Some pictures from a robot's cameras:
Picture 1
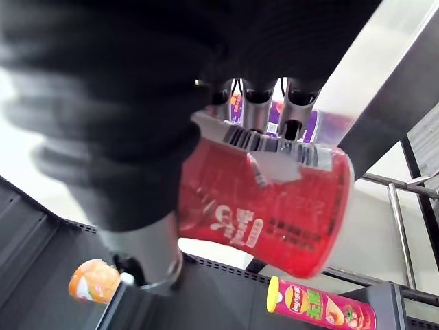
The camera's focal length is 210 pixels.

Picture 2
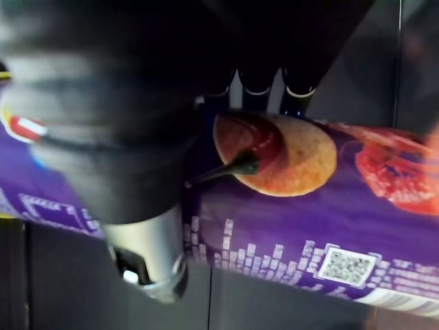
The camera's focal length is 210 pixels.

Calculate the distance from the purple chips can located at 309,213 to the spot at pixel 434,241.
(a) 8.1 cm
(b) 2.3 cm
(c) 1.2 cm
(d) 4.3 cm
(d)
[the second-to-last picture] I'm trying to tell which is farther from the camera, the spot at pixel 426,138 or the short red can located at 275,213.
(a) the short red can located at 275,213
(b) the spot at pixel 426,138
(b)
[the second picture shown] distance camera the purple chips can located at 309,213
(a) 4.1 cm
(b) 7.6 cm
(b)
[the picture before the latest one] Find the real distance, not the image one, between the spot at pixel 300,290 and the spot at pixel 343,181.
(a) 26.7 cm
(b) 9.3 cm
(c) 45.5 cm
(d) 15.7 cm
(c)
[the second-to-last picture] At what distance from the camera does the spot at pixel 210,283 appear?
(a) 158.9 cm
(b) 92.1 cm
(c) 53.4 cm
(c)
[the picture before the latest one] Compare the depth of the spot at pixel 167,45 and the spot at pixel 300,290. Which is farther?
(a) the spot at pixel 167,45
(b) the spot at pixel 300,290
(b)
